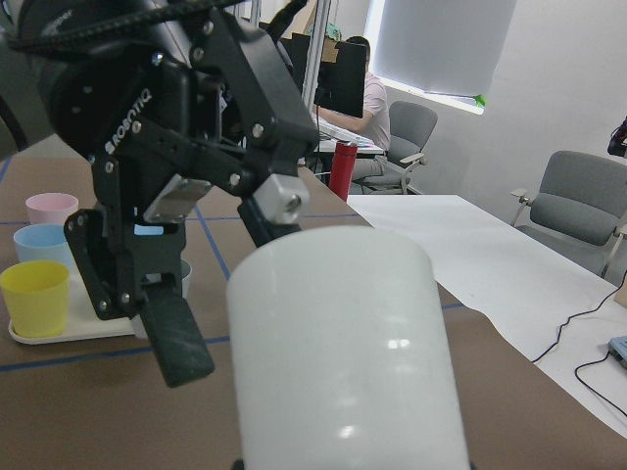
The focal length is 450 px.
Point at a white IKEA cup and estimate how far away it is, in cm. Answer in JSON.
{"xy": [345, 381], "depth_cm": 10.7}
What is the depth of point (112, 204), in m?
0.208
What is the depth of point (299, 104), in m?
0.183
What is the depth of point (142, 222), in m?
0.202
